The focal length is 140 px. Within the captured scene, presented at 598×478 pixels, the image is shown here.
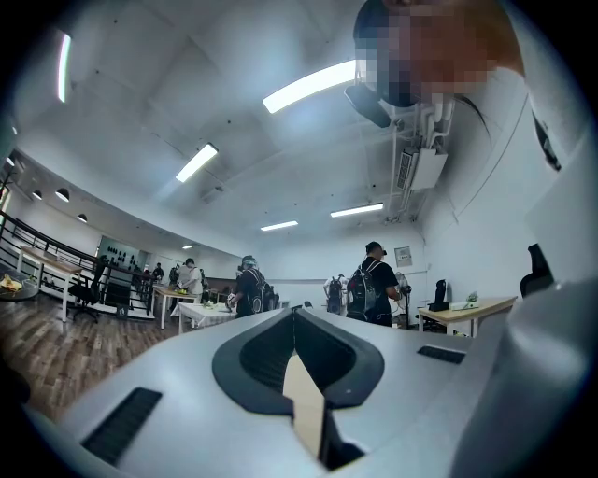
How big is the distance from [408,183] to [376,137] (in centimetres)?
112.2

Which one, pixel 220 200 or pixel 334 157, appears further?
pixel 220 200

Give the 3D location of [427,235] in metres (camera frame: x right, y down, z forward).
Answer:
(3.736, -0.097, 3.236)

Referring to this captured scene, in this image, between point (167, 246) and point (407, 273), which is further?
point (167, 246)

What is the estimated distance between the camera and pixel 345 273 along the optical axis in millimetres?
4421

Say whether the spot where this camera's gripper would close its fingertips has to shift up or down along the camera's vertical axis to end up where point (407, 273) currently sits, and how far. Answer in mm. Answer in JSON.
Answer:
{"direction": "down", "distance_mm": 975}

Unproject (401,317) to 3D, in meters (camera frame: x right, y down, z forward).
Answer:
(2.770, 2.127, 2.999)

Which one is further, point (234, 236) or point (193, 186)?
point (234, 236)

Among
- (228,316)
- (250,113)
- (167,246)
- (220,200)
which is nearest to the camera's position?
(228,316)

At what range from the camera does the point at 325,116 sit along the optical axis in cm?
193.1

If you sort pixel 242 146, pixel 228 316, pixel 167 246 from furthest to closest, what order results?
pixel 167 246 > pixel 242 146 > pixel 228 316

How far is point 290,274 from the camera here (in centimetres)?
529.3

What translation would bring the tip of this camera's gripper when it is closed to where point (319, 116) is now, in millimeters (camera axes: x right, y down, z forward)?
(347, -2155, 1831)

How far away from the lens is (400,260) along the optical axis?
12.298 feet

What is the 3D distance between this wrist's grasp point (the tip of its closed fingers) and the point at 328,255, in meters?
4.862

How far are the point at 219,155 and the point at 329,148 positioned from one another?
7.819ft

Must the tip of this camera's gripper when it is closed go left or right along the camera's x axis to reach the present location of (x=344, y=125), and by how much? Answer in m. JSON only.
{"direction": "right", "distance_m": 0.811}

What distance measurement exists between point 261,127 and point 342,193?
253.2cm

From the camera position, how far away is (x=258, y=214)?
4681 mm

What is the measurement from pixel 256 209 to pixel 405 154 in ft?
13.434

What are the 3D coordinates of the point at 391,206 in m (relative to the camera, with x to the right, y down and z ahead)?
(2.734, -0.955, 3.667)

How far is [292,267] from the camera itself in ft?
17.454

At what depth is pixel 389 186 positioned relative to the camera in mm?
3151

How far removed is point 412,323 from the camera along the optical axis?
10.103ft

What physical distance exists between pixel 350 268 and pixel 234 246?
13.669 ft

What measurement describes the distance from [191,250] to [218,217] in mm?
4850

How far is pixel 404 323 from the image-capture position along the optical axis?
2887 mm
